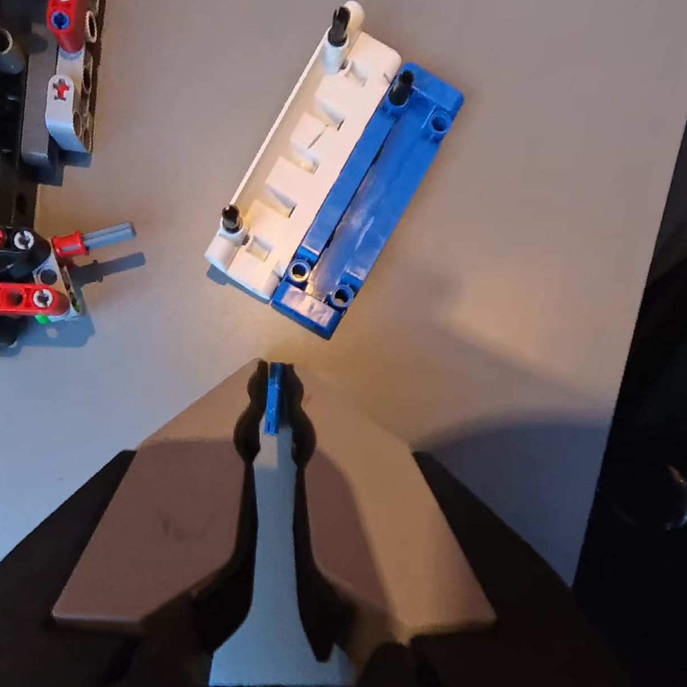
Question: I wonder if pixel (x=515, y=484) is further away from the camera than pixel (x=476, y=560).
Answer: yes

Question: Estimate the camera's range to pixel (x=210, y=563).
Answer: ~65 mm

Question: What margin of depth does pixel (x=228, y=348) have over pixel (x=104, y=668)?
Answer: ~103 mm

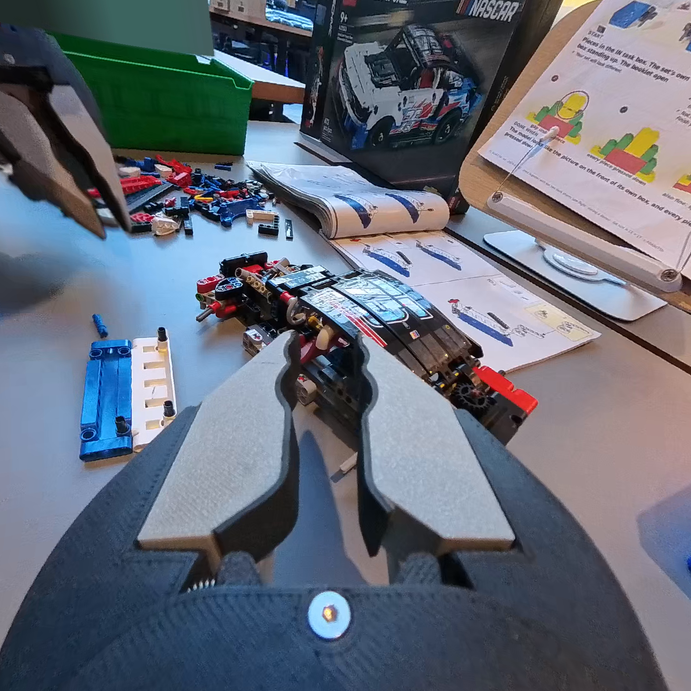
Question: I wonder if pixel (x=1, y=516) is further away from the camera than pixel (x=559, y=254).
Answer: no

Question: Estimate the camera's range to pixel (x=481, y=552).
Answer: ~61 mm

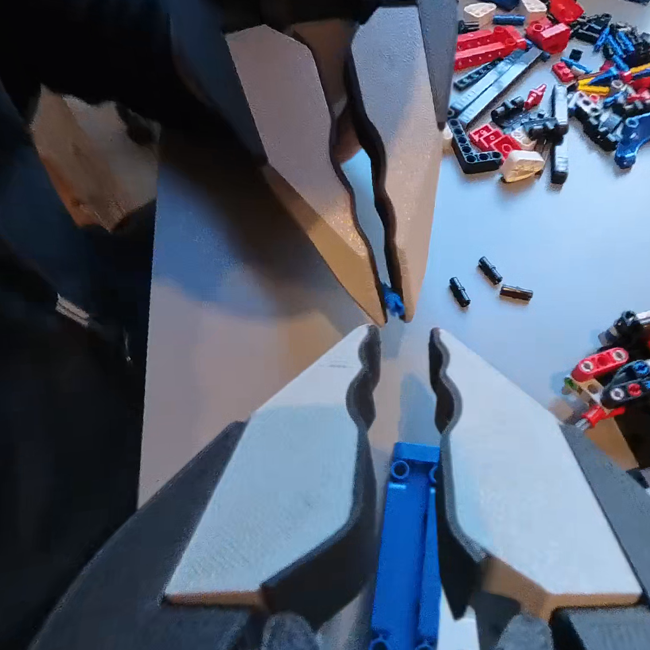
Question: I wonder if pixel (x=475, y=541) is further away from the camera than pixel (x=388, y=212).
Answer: no

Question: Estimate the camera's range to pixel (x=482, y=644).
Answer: ~141 mm

